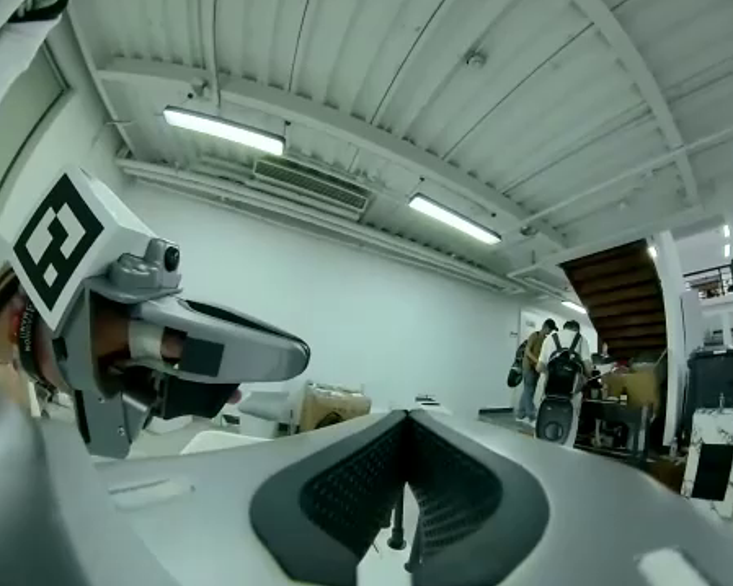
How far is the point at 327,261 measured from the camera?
306.7 centimetres

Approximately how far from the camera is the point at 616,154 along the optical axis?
1.179 m

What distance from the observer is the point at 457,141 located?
170.6 cm

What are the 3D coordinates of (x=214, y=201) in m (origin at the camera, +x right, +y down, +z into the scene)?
(-1.820, -1.057, 2.711)

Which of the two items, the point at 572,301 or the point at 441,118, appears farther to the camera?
the point at 572,301

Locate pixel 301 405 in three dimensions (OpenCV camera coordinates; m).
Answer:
(-0.763, 1.255, 2.673)

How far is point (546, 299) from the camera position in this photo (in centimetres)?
407.2

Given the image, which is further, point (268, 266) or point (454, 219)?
point (268, 266)

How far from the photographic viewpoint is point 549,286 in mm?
3393

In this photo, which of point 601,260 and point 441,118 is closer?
point 441,118

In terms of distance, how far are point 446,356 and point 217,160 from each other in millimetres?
3760

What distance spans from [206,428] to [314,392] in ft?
3.982

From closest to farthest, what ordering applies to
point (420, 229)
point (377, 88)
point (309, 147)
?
point (377, 88) < point (309, 147) < point (420, 229)

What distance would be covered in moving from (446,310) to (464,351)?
0.686m

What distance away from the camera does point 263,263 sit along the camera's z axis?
2853 mm

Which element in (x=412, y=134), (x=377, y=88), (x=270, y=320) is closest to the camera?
(x=377, y=88)

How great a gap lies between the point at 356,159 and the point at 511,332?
3.648 metres

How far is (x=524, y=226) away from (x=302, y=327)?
2681mm

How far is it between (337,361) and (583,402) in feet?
8.572

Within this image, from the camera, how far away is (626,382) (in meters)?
1.429

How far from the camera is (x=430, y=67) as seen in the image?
119.8cm

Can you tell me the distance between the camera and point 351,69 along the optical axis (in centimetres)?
134.4

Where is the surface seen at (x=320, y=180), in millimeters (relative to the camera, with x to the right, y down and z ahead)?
(-478, -1111, 2372)
